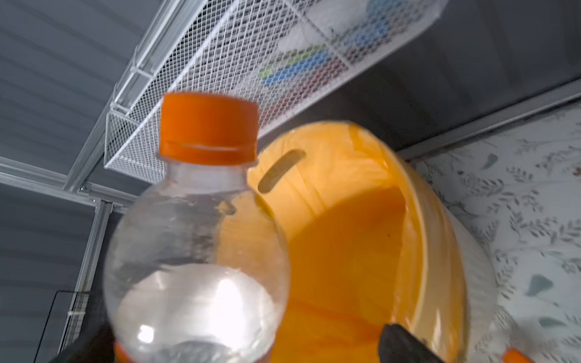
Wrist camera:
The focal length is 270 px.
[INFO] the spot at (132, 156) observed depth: 0.321 meters
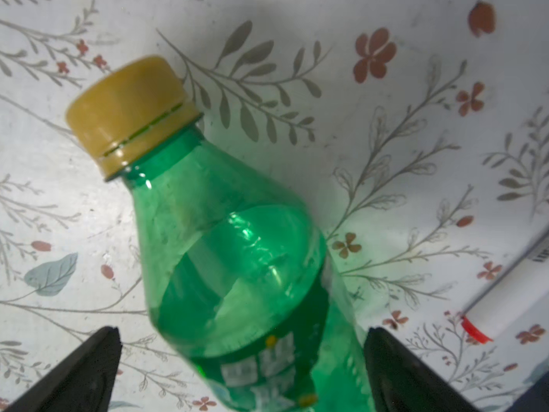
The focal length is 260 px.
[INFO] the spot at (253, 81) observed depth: 0.096 meters
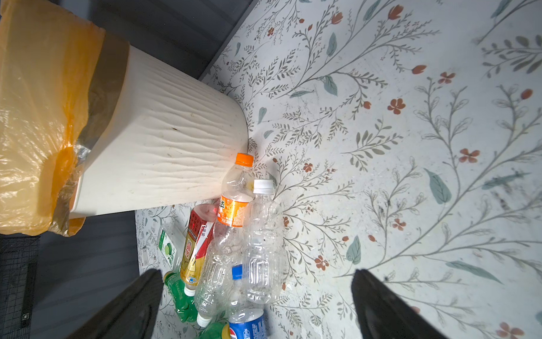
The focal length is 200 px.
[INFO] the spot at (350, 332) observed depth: 0.256 meters
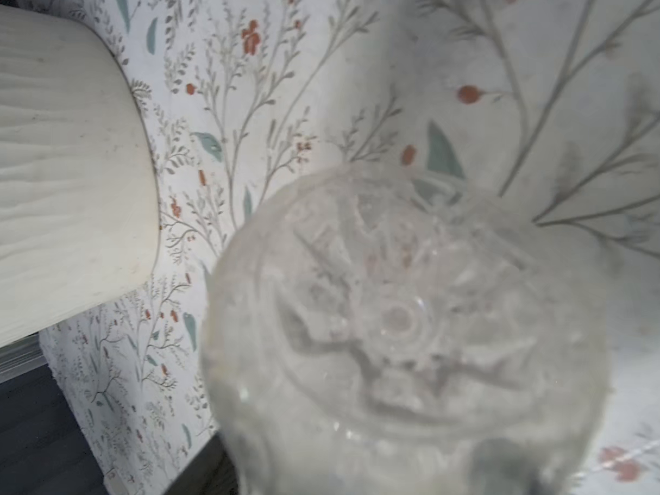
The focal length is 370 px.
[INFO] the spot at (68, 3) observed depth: 0.308 meters
